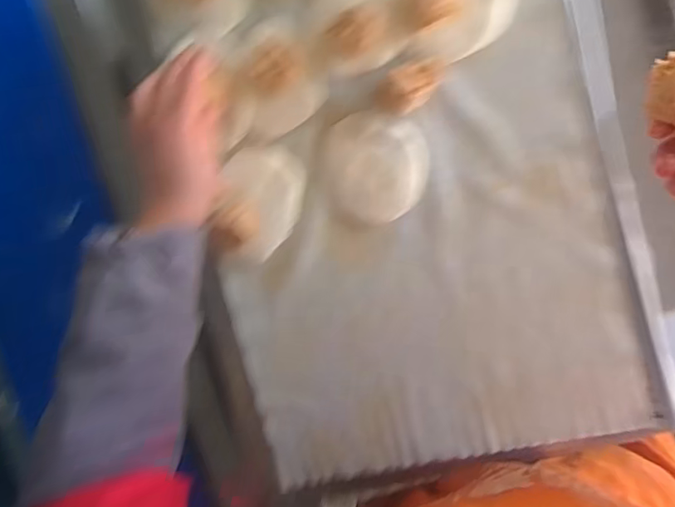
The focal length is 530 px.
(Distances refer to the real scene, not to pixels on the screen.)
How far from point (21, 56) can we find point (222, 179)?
776 mm

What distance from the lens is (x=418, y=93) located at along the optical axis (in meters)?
0.480

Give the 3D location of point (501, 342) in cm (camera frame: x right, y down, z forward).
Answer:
(15.8, 8.6, 50.9)

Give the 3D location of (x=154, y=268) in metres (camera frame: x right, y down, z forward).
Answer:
(-0.149, 0.012, 0.427)

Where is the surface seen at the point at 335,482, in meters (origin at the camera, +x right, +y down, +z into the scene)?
(-0.002, 0.238, 0.547)

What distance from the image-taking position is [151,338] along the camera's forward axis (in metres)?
0.425

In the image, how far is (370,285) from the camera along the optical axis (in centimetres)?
51.5

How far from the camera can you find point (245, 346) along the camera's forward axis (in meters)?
0.535

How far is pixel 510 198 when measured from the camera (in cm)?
49.2

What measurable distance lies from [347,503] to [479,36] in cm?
47.4

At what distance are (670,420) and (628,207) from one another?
0.682 ft

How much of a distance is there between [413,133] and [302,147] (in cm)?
10.6

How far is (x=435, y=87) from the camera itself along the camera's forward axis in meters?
0.478

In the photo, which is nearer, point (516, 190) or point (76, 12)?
point (516, 190)

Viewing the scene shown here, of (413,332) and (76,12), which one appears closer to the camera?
(413,332)

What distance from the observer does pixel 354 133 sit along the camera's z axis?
494 millimetres

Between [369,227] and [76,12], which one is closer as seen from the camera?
[369,227]

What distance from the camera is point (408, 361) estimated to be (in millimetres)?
525

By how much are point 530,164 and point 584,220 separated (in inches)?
2.81

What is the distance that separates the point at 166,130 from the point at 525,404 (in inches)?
16.55

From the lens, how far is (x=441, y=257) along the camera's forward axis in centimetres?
50.9
